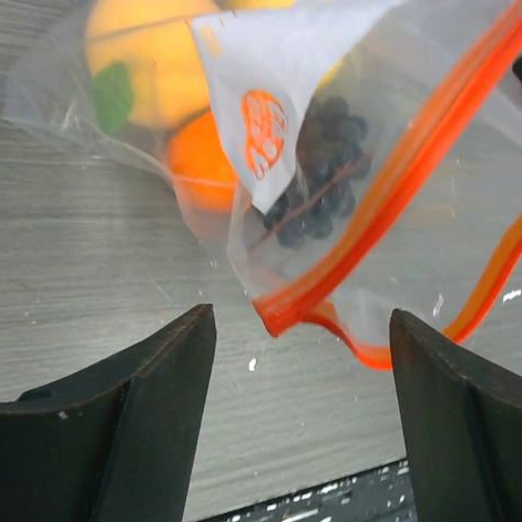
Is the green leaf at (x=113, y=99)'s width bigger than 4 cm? No.
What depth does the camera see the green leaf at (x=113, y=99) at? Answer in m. 0.276 m from the camera.
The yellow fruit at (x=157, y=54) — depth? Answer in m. Estimated at 0.278 m.
